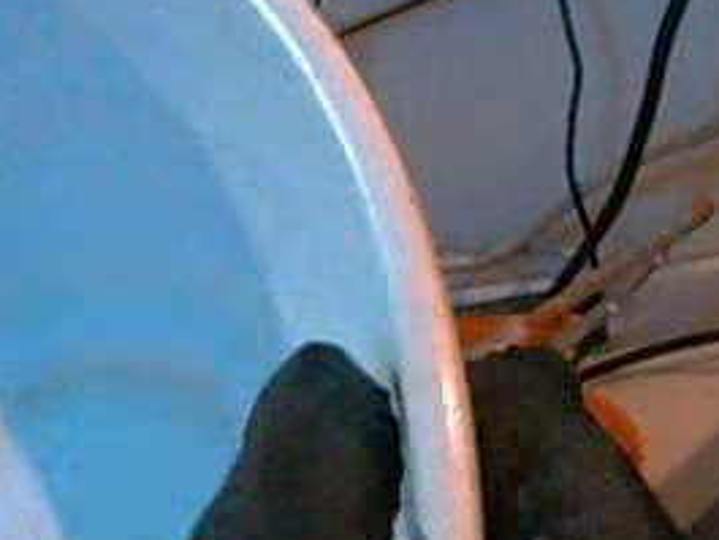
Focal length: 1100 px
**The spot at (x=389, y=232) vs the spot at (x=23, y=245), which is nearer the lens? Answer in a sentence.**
The spot at (x=389, y=232) is closer.

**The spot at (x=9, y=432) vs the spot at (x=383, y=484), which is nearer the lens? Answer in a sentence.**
The spot at (x=383, y=484) is closer.

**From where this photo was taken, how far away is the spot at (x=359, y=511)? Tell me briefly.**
Somewhere near 7.0 cm.

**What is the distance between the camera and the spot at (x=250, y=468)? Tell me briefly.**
Roughly 7.4 cm.

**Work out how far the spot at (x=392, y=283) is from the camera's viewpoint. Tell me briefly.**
Looks like 7.7 cm.

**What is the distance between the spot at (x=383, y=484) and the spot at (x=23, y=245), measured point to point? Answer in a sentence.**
It's about 9.3 cm.

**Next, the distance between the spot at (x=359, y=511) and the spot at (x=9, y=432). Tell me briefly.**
~10.2 cm

